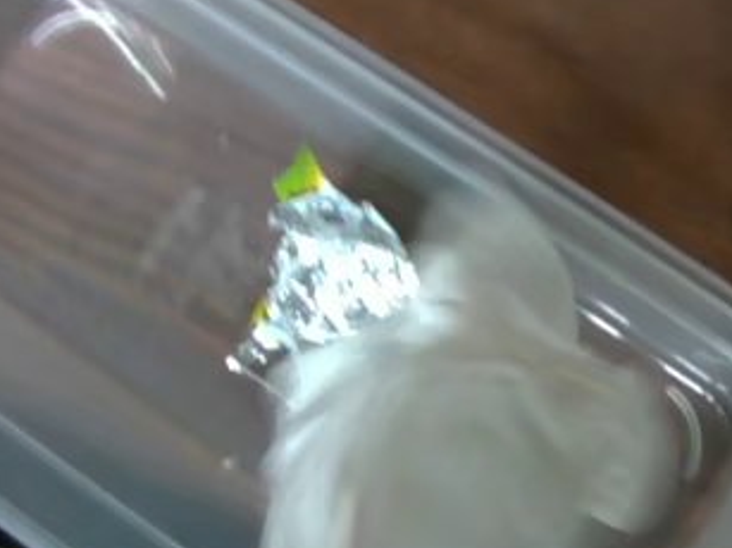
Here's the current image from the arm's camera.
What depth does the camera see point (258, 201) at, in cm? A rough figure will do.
28
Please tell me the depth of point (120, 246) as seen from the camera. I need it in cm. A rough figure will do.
29
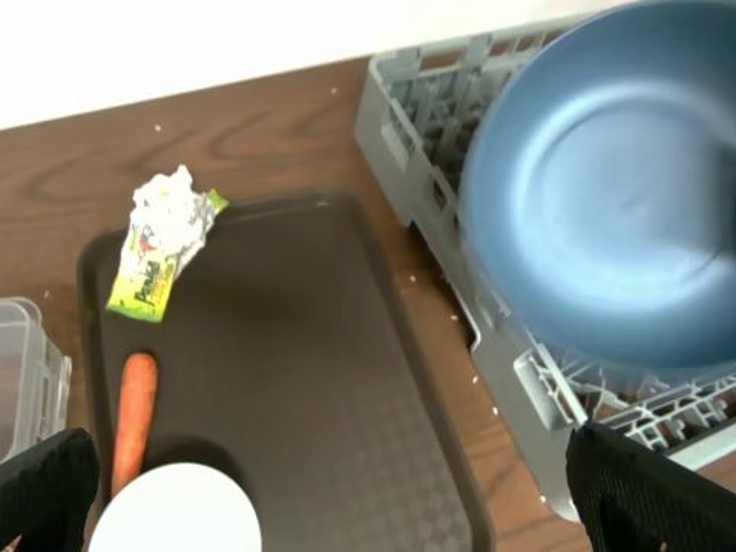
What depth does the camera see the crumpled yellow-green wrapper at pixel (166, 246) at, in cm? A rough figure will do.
47
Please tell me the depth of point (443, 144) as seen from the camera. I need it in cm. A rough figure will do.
61
